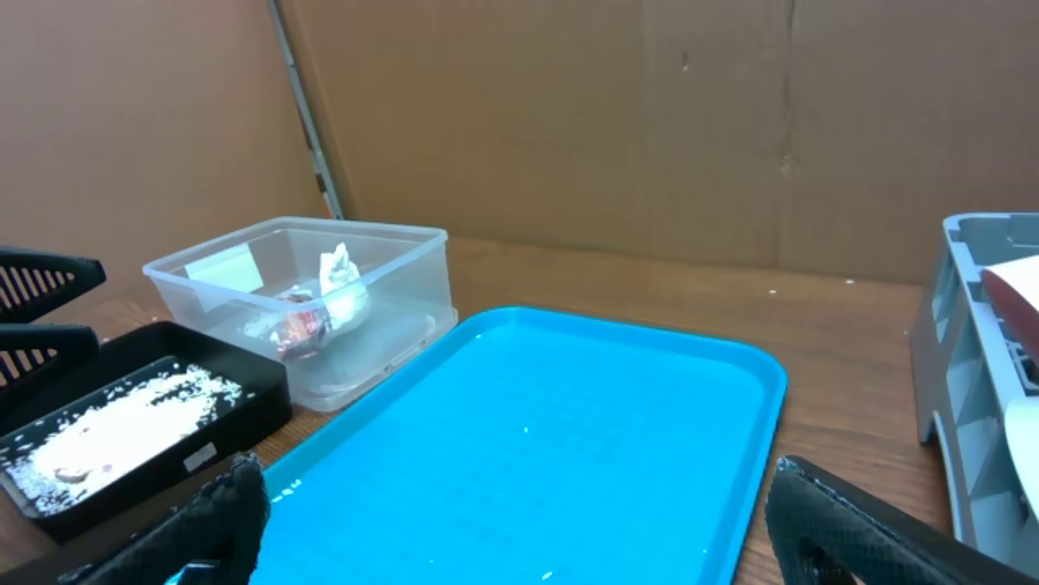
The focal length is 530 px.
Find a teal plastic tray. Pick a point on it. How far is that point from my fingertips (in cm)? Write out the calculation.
Where the fingertips would meet: at (513, 484), depth ≈ 9.5 cm
Teal plastic tray: at (549, 457), depth ≈ 36.6 cm
Forward = object depth - fingertip depth = 36.6 - 9.5 = 27.1 cm
Right of the fingertips ≈ 2.4 cm
Down from the fingertips ≈ 8.1 cm
Total distance = sqrt(forward^2 + right^2 + down^2) = sqrt(27.1^2 + 2.4^2 + 8.1^2) = 28.4 cm
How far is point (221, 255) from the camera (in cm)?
64.3
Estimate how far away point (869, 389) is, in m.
0.388
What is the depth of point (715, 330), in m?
0.491
